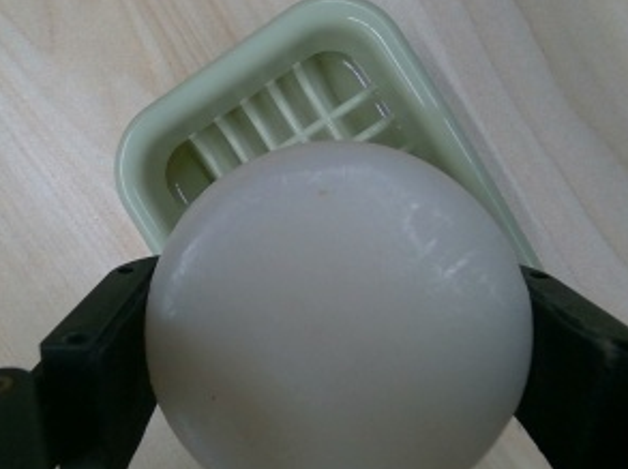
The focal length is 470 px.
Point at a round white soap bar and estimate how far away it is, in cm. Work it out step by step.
Pixel: (339, 309)
Edge pixels: (146, 325), (530, 325)
Size in the image = 530 - 146 = 384 px
True size ≈ 6.4 cm
Distance from the camera = focal length · true size / size in the image = 470 · 6.4 / 384 = 7.8 cm
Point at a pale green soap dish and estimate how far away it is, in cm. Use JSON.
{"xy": [320, 80], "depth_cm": 13.3}
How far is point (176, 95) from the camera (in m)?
0.120
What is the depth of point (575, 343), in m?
0.070
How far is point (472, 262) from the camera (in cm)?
7.2
